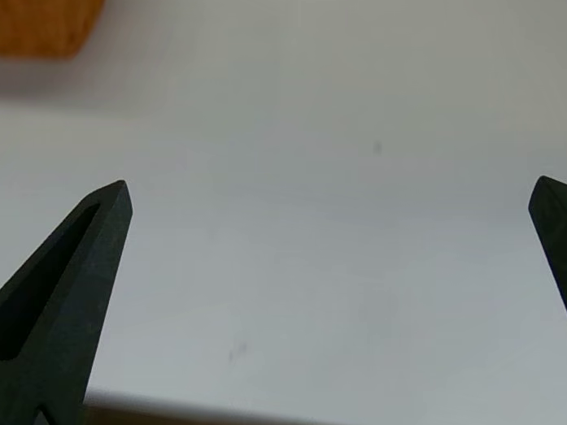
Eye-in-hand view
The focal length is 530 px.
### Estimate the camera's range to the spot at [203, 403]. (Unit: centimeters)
About 24.3 centimeters

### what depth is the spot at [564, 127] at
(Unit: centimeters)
About 39.9 centimeters

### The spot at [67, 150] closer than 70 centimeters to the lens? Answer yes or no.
Yes

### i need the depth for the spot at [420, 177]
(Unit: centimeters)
About 34.9 centimeters

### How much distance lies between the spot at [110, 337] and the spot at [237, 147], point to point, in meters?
About 0.148 meters

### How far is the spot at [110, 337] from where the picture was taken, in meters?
About 0.258 meters

